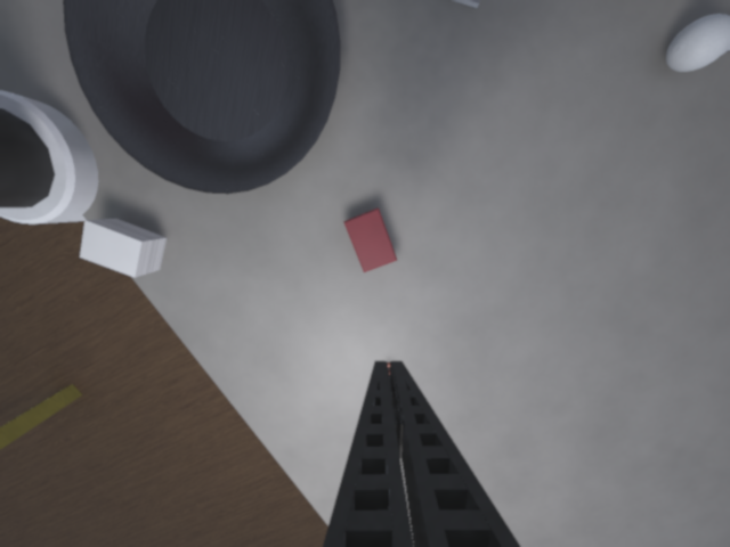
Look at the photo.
Prompt: What is the depth value of the bulb seen at (699, 43)?
A) 8 cm B) 16 cm
Response: B)

Prompt: From where this photo was taken, how far away is the block seen at (371, 239)?
A) 11 cm B) 39 cm C) 75 cm D) 20 cm
Response: D)

Prompt: which is nearer, the plate seen at (208, 83) or the spot at pixel (351, 360)
A) the spot at pixel (351, 360) B) the plate seen at (208, 83)
Response: B)

Prompt: Tell me how far into the scene the spot at pixel (423, 256) sits, measured from the camera.
A) 14 cm B) 22 cm
Response: B)

